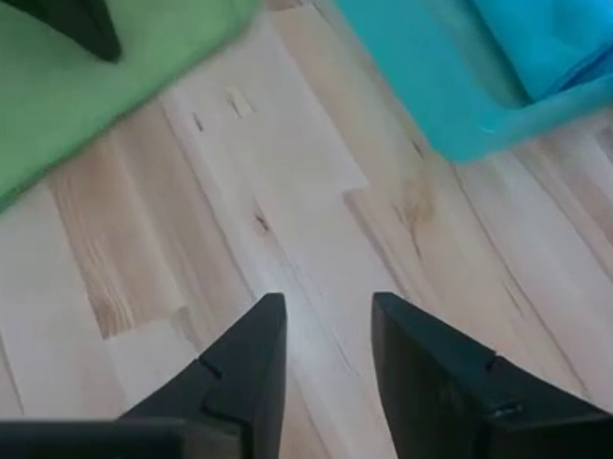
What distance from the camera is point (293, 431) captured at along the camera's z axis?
0.250 metres

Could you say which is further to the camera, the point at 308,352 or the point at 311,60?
the point at 311,60

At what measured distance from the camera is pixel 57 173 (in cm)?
28.0

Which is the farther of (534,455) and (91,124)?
(91,124)

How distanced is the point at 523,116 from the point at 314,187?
13.0 cm

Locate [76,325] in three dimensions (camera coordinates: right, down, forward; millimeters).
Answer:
(-114, 47, 248)

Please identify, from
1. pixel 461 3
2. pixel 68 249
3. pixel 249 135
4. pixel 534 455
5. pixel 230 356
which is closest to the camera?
pixel 534 455

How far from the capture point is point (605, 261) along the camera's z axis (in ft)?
1.090

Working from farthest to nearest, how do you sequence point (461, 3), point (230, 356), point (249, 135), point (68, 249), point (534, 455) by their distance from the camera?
point (461, 3) → point (249, 135) → point (68, 249) → point (230, 356) → point (534, 455)

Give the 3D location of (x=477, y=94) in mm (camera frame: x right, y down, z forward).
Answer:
(98, -78, 299)

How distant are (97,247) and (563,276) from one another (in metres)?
0.273

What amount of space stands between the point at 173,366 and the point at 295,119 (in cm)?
16.9

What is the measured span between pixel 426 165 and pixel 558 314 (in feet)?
0.387

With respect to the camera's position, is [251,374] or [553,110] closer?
[251,374]

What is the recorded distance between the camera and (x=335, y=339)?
0.897ft

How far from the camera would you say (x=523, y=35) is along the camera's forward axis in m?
0.367

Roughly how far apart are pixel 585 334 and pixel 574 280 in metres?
0.033

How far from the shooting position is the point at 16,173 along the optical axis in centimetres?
27.4

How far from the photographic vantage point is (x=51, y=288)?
0.253m

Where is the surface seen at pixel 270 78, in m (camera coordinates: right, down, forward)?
(-0.025, -0.100, 0.339)

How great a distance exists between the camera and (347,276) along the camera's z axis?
0.953 ft

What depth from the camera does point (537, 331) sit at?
30.1 cm

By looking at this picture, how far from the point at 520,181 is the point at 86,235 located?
0.272 meters
